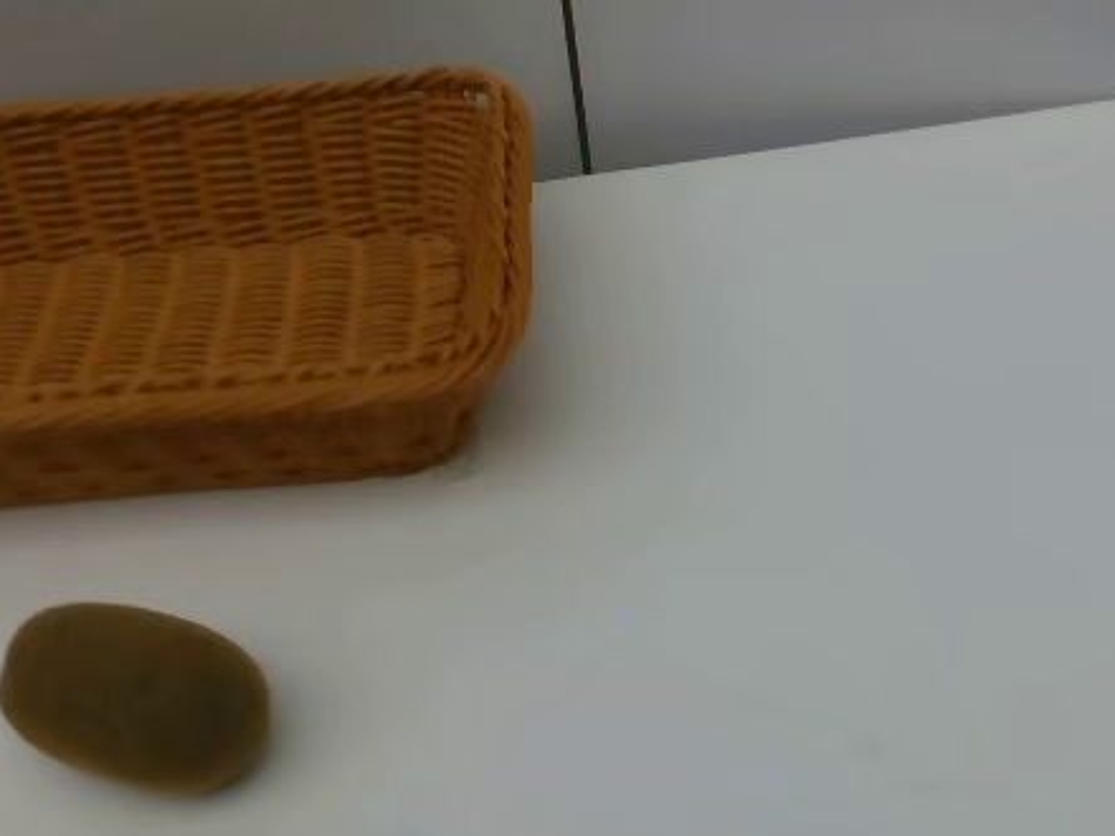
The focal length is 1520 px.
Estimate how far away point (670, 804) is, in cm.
44.4
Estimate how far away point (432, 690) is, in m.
0.48
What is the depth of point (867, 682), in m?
0.47
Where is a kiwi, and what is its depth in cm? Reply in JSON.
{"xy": [138, 695], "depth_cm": 43.0}
